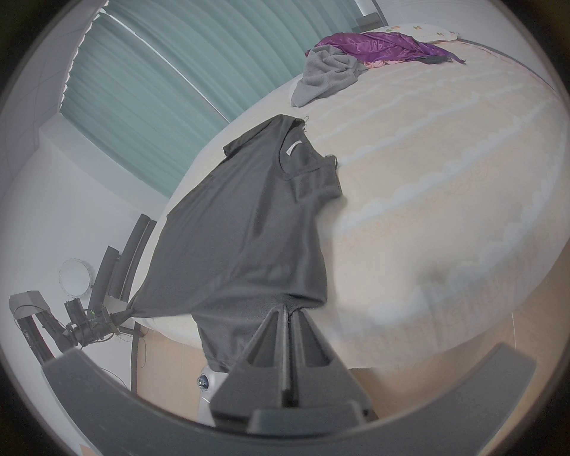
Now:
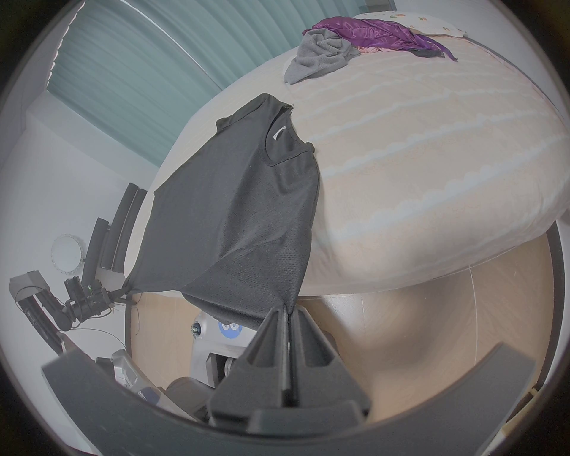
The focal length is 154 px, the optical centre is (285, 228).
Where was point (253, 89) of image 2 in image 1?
[260, 117]
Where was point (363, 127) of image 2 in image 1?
[404, 143]
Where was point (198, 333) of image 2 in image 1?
[205, 387]
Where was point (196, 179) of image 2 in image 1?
[198, 216]
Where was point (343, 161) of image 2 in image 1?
[391, 190]
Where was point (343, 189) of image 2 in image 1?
[401, 234]
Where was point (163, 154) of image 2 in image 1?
[174, 187]
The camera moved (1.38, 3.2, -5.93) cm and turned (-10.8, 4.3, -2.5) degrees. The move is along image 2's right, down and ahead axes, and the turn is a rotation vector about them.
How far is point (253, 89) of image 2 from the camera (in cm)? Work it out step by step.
Same point in image 1: (260, 117)
Lens distortion: too large to triangulate
Depth by eye ≈ 48.4 cm
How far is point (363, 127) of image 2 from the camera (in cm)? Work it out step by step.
Same point in image 1: (404, 143)
Lens distortion: too large to triangulate
Depth by eye ≈ 17.6 cm
